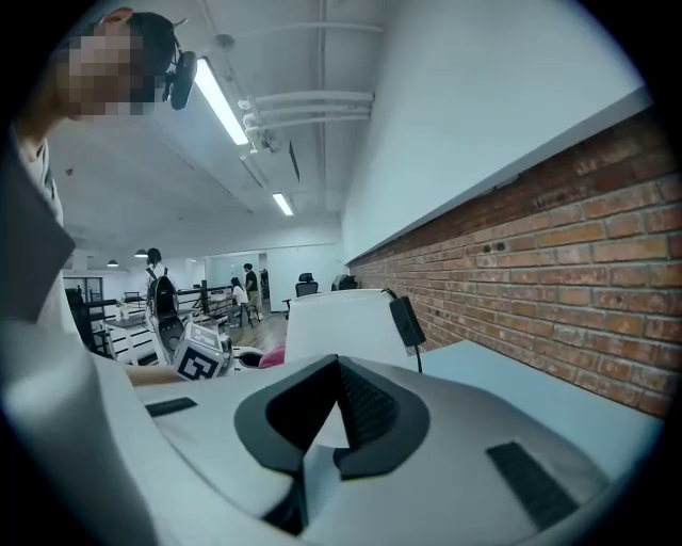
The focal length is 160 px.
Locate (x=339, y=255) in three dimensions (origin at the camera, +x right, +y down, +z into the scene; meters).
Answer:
(-0.003, -0.492, 4.561)

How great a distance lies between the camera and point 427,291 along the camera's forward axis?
0.999 metres

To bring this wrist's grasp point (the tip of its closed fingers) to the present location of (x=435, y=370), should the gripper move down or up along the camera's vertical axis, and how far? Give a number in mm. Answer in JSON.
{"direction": "down", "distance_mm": 308}

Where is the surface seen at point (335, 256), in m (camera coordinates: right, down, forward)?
(-0.125, -0.461, 4.561)

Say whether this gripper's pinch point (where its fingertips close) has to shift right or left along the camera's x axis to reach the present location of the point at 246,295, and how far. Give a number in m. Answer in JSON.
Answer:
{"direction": "left", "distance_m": 2.245}

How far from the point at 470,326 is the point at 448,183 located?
2.194ft

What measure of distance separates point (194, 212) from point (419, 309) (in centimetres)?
601.2

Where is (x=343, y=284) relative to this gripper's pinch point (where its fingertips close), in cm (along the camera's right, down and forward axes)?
(9.4, 19.0, 322.1)

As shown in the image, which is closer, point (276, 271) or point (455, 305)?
point (455, 305)

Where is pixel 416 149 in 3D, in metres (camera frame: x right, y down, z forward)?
(0.425, -0.682, 0.712)

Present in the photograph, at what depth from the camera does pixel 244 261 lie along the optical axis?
4586 mm

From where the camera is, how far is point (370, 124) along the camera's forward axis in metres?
1.268

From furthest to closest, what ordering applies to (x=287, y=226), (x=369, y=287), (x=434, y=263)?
(x=287, y=226) → (x=369, y=287) → (x=434, y=263)

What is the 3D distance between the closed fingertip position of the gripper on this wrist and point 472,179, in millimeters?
698

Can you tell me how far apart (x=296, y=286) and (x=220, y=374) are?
3.000 m

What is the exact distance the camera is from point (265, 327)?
11.076ft

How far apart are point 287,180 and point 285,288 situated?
10.003ft

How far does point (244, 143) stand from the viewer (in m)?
1.439

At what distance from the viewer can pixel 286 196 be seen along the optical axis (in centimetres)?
309.7

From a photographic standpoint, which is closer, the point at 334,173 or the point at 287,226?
the point at 334,173

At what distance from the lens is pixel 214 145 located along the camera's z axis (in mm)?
1730

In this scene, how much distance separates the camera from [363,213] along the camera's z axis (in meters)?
1.980

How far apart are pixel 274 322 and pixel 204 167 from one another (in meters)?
3.713

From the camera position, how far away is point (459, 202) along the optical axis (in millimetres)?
578

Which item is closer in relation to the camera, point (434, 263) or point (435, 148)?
point (435, 148)

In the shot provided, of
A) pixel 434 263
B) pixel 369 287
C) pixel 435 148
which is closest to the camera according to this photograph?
pixel 435 148

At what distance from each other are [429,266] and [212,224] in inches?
230.86
